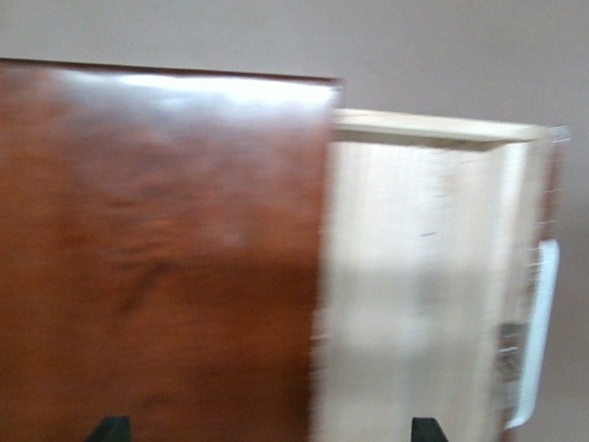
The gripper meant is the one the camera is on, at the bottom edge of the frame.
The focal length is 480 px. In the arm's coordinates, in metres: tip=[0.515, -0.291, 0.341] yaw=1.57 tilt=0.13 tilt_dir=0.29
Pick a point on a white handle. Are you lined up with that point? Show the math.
White handle: pixel (529, 373)
Going straight down, the gripper lands at: (277, 302)
Offset right in the image ≈ 0.189 m
Offset up in the image ≈ -0.077 m
Image right, in the arm's axes = (cos(yaw), sin(yaw)) = (cos(1.57), sin(1.57)) = (0.001, 1.000)
Image up, in the arm's axes = (-sin(yaw), cos(yaw)) = (-1.000, 0.001)
Move = offset right × image right + offset up × image up = 0.189 × (0.001, 1.000) + (-0.077) × (-1.000, 0.001) = (0.077, 0.189) m
Target = tip + move = (0.515, -0.291) + (0.077, 0.189) = (0.592, -0.102) m
Length of the move = √(0.077² + 0.189²) = 0.204 m
Lined up (within 0.02 m)? 0.204 ≥ 0.02, so no
